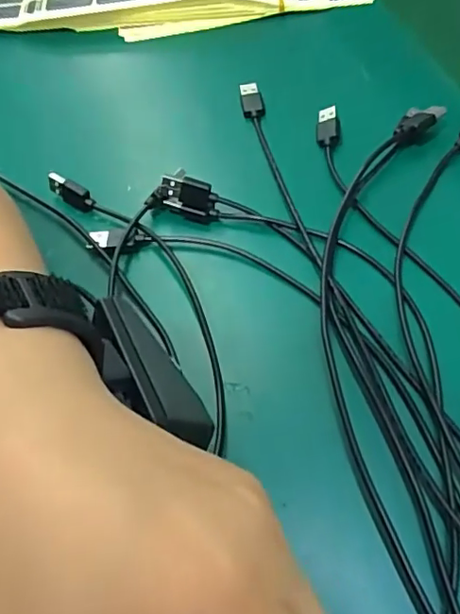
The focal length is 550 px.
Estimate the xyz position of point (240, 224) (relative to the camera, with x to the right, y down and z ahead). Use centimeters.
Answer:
(0.6, -4.9, 31.8)

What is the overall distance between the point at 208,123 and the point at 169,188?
0.148 metres

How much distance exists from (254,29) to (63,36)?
0.152 meters

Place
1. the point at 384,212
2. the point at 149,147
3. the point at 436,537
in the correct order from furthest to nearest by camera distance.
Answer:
the point at 149,147, the point at 384,212, the point at 436,537

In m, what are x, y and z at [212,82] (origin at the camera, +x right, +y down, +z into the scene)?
(-0.014, -0.174, 0.412)

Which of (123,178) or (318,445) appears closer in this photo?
(318,445)

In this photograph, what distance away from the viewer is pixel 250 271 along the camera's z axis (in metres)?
0.310

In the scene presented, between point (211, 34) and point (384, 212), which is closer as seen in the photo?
point (384, 212)

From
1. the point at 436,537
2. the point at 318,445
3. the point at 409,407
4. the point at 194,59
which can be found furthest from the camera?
the point at 194,59

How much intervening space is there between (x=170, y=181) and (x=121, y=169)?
0.179 m

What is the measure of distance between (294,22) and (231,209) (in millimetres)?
195

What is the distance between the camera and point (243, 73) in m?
0.408

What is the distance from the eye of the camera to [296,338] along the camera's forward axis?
1.002ft

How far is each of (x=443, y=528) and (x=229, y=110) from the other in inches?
12.65

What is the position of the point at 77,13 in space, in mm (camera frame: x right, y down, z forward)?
(-118, -227, 409)

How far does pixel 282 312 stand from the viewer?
0.309 meters

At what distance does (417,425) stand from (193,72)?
303 millimetres

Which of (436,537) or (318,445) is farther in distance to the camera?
(318,445)

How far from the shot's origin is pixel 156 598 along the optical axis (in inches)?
4.31

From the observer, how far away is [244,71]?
40.7cm

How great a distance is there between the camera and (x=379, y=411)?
0.256 meters

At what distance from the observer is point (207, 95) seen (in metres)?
0.419

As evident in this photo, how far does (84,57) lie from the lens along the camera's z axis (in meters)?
0.411
